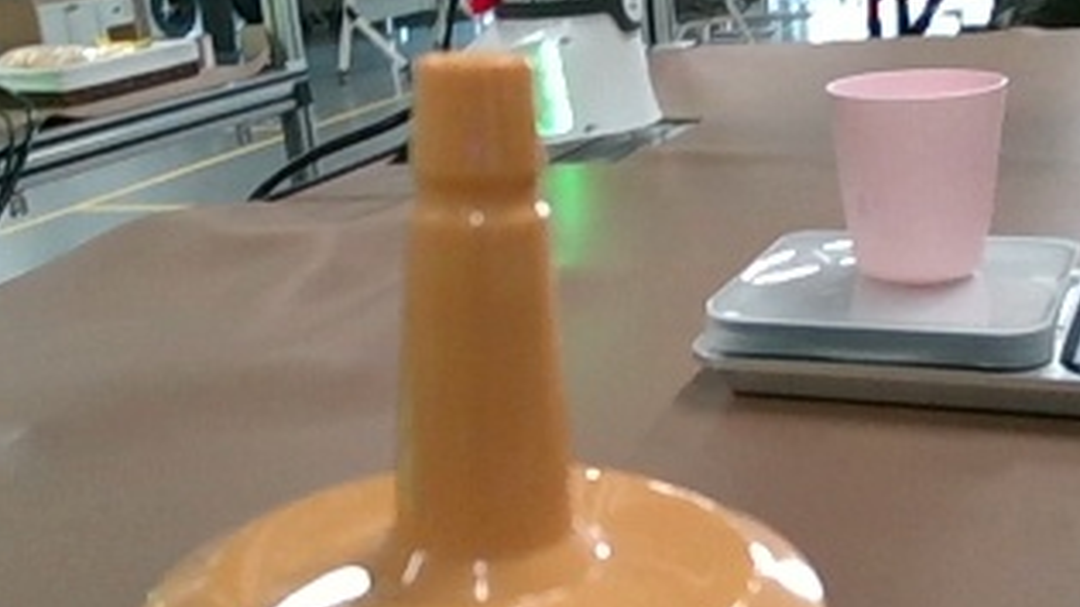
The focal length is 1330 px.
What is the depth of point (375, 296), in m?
0.765
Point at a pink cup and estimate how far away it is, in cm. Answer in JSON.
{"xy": [910, 128], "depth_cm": 54.2}
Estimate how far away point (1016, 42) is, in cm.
161.2
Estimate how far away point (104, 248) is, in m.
0.939
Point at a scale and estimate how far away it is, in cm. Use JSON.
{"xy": [1040, 334], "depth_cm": 51.6}
